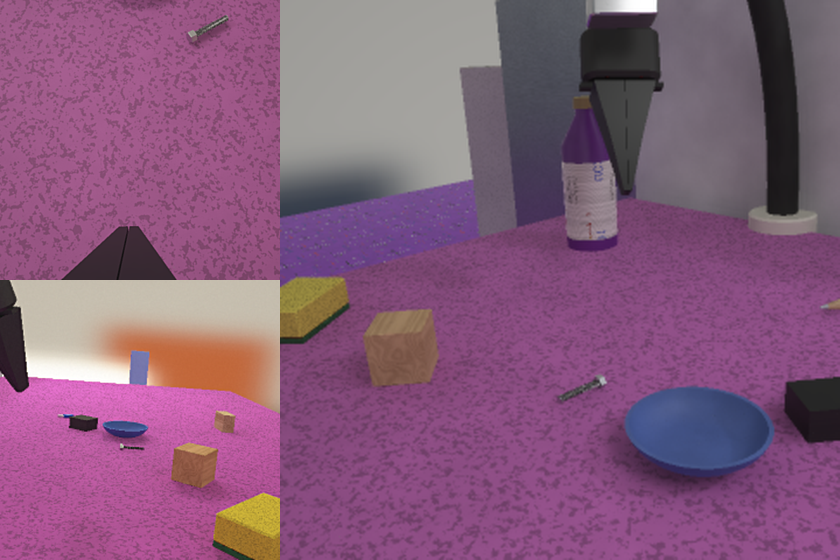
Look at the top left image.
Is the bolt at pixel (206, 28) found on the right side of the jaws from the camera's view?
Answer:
yes
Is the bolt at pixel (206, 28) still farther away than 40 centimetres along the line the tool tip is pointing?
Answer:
no
